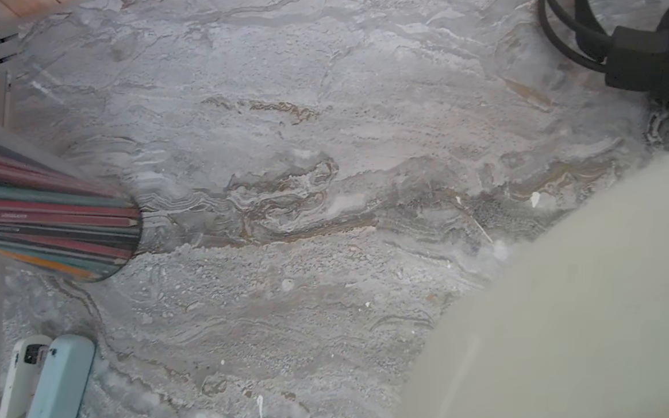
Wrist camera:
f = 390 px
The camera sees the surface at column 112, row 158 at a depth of 42.4 cm.
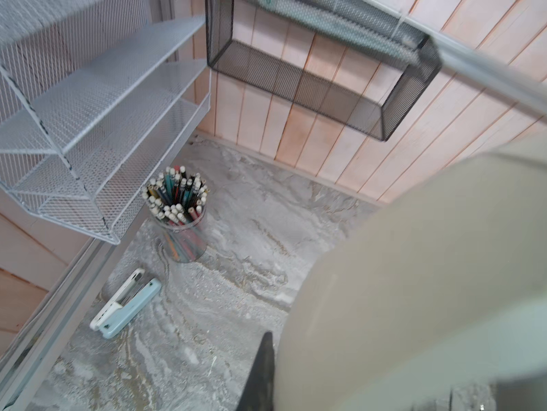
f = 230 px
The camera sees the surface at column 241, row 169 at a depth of 62.9 cm.
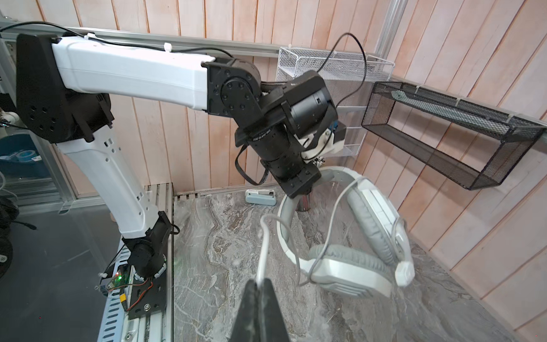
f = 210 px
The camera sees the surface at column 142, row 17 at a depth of 49.4 cm.
